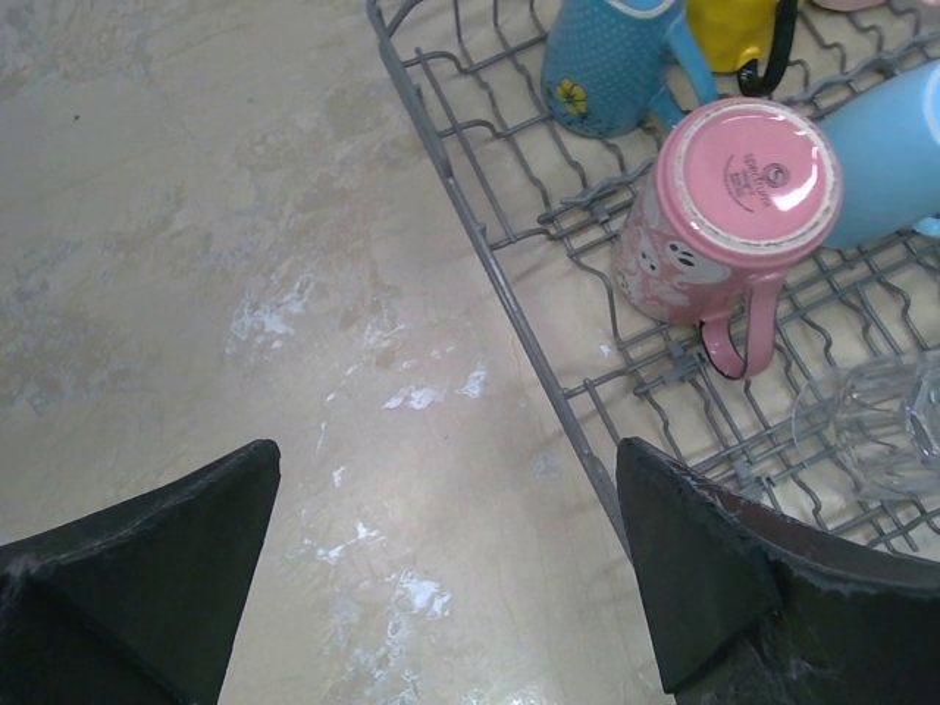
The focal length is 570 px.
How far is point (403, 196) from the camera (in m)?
0.401
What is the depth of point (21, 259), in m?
0.407
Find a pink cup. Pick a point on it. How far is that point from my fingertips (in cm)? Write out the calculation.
Where the fingertips would meet: at (445, 453), depth ≈ 14.8 cm
Pink cup: at (742, 194), depth ≈ 26.2 cm
Forward = object depth - fingertip depth = 26.2 - 14.8 = 11.4 cm
Right of the fingertips ≈ 13.0 cm
Down from the fingertips ≈ -10.0 cm
Straight-line distance = sqrt(forward^2 + right^2 + down^2) = sqrt(11.4^2 + 13.0^2 + (-10.0)^2) = 20.0 cm
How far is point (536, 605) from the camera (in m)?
0.350
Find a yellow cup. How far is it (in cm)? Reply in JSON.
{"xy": [739, 35], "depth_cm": 36.3}
